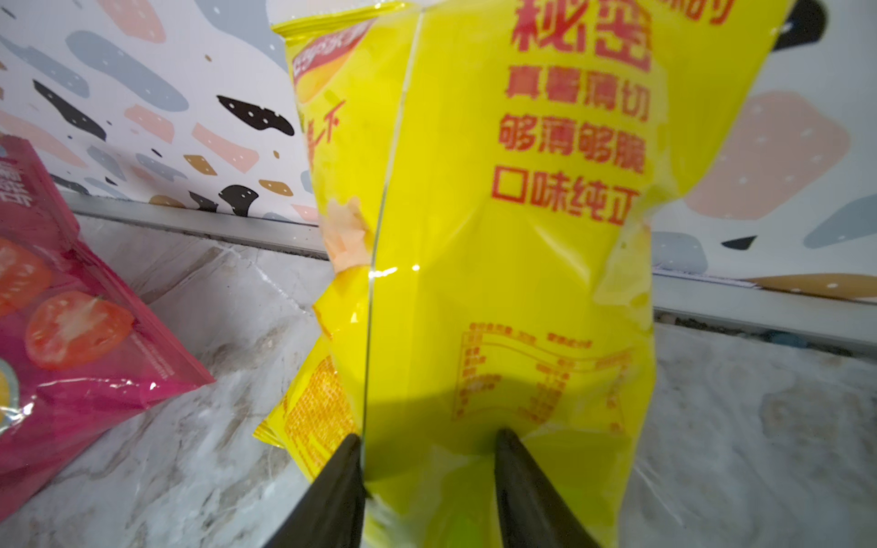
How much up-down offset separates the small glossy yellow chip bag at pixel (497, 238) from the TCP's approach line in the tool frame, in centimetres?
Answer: Up by 6.3 cm
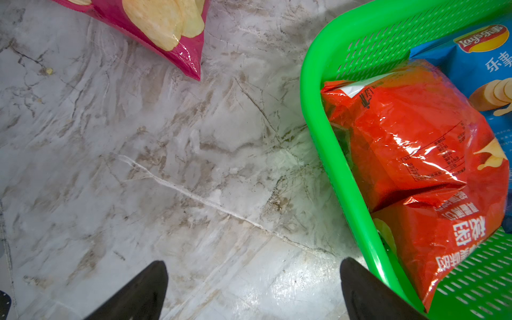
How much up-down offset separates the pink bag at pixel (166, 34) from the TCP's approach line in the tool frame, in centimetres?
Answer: Up by 11.8 cm
